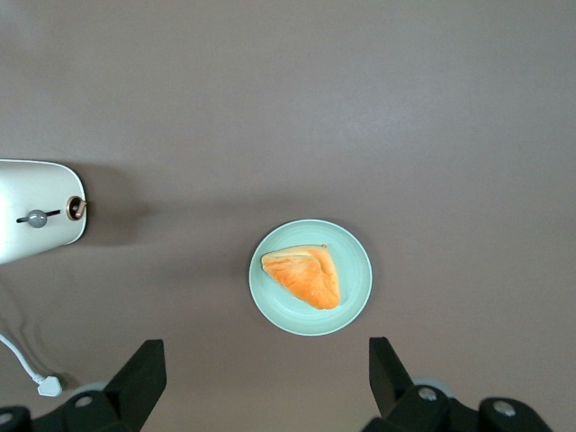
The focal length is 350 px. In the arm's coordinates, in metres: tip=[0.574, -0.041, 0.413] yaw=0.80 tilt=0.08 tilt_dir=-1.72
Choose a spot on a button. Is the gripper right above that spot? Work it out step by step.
Button: at (37, 218)
Where the gripper would land: (303, 204)
Gap right in the picture ≈ -0.344 m
Gap up in the picture ≈ 0.006 m (as if seen from straight overhead; perspective puts the point's pixel below the landing spot)
Picture right, in the arm's axes = (cos(yaw), sin(yaw)) = (cos(0.80), sin(0.80)) = (0.697, 0.717)
Picture up, in the arm's axes = (-sin(yaw), cos(yaw)) = (-0.717, 0.697)
Move = gap right × picture right + gap up × picture up = -0.344 × (0.697, 0.717) + 0.006 × (-0.717, 0.697) = (-0.244, -0.242) m
Goal = tip + move = (0.574, -0.041) + (-0.244, -0.242) = (0.330, -0.283) m
Distance to move = √((-0.244)² + (-0.242)²) = 0.344 m
Lined up (within 0.02 m)? 0.344 ≥ 0.02, so no
